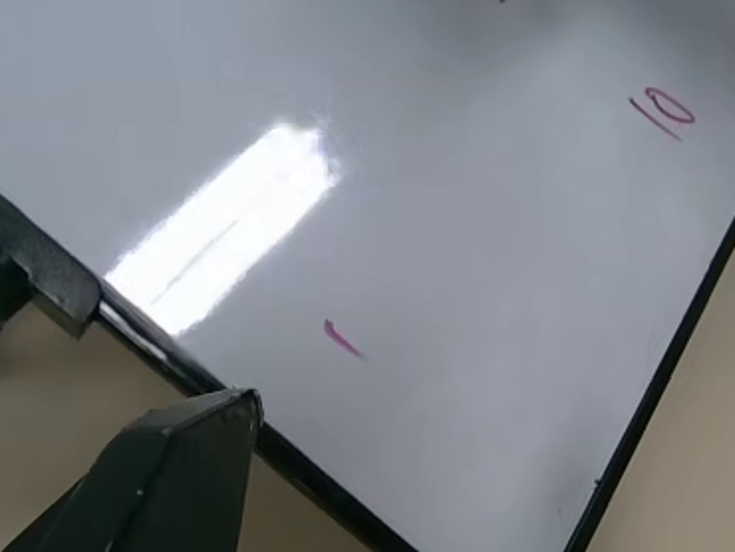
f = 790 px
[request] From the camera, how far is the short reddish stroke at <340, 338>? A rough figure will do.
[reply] 0.16m
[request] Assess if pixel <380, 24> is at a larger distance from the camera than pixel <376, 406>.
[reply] yes
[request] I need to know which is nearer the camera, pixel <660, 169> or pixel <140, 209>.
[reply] pixel <140, 209>
